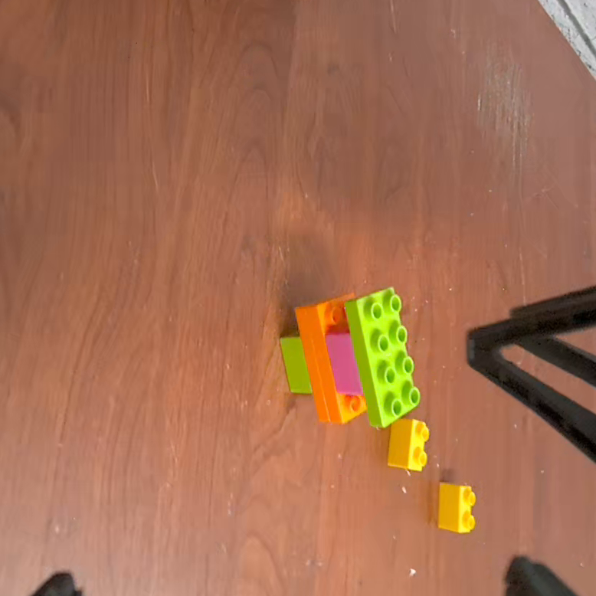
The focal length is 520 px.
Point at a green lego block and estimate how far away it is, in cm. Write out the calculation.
Position in the image: (378, 333)
Opposite edges: (370, 294), (396, 419)
Apparent size = √((396 - 370)² + (419 - 294)²) = 128 px
Actual size ≈ 6.6 cm
Distance = focal length × actual size / apparent size = 520 × 6.6 / 128 = 26.8 cm
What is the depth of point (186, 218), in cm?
27.7
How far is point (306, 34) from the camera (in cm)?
35.5
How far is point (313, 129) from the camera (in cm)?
34.6
